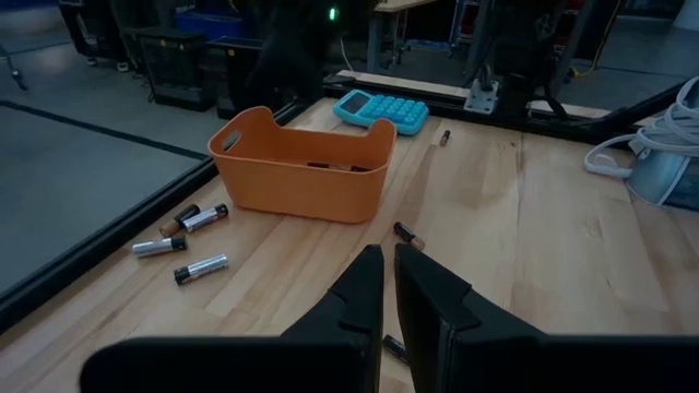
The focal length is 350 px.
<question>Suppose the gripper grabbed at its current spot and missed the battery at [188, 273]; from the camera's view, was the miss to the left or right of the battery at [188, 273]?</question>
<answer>right</answer>
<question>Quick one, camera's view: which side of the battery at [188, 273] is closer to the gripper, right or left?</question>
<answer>right</answer>
